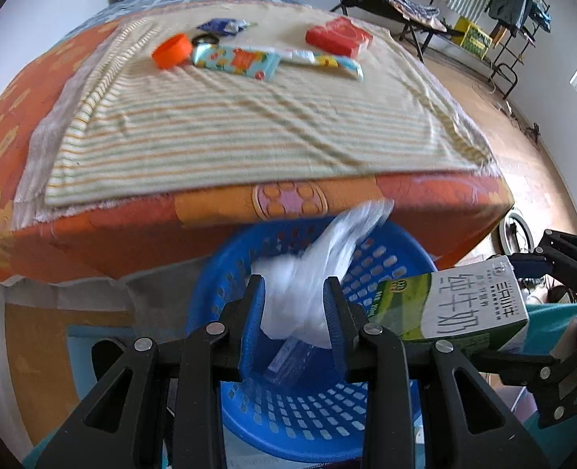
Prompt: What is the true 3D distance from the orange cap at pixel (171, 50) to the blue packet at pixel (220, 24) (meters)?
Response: approximately 0.115 m

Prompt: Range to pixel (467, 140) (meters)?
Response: approximately 0.260 m

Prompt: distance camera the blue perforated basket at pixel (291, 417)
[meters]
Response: approximately 0.220 m

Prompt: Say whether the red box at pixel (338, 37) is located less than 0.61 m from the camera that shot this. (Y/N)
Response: Y

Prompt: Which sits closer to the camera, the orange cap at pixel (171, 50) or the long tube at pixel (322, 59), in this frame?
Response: the orange cap

